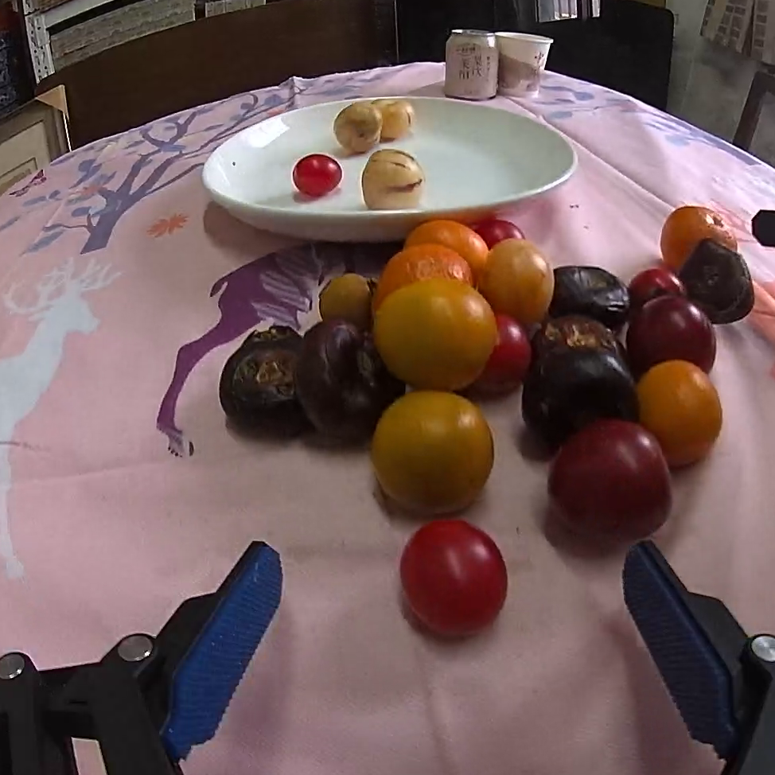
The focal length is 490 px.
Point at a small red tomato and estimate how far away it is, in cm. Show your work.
Position in the image: (453, 577)
Endpoints: (401, 585), (507, 573)
Size in pixels = sqrt((507 - 401)**2 + (585 - 573)**2) = 107 px
True size ~ 2.8 cm
Distance = focal length * true size / size in pixels = 490 * 2.8 / 107 = 12.8 cm
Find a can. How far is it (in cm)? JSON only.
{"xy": [471, 64], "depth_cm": 47.0}
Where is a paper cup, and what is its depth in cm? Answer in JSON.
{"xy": [524, 64], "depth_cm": 48.3}
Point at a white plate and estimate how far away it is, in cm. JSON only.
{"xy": [507, 159], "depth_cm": 33.9}
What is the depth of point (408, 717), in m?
0.112
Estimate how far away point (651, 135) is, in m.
0.414
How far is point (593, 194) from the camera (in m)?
0.320
